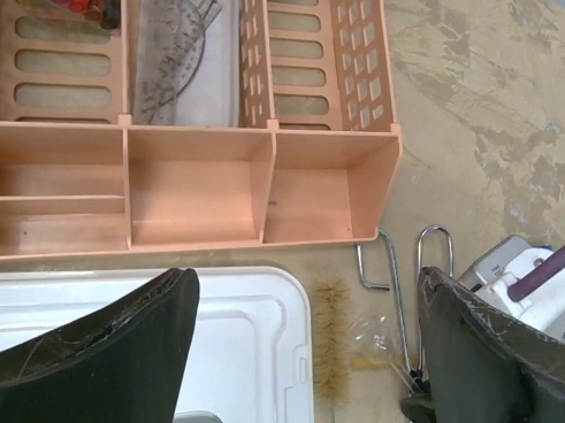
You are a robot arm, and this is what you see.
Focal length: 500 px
Prompt: Say whether the spot at pixel (438, 336) sits closer to the lens than the orange organizer near (378, 145) does. (yes/no)
Response: Yes

Prompt: Please compute the straight-line distance between the spot at pixel (114, 331) and the spot at pixel (438, 336). No need to be exact.
Response: 0.07 m

Prompt: What's the as-the-crow-flies distance from the orange organizer near (378, 145) to the spot at pixel (499, 193)? No need to be exact.
Response: 0.17 m

Prompt: is the spot at pixel (7, 227) behind the spot at pixel (114, 331) depth-wise
(yes/no)
Response: Yes

Prompt: Range to the spot at pixel (499, 193)? No need to be exact.
Response: 0.43 m

Prompt: How far is the spot at pixel (457, 400) from where the picture was taken? No need to be exact.
Response: 0.10 m

Prompt: Could you estimate how far the spot at pixel (38, 17) is from the camera? No need to be exact.
Response: 0.35 m

Prompt: Give me the depth of the spot at pixel (212, 321). No need to be exact.
Response: 0.33 m

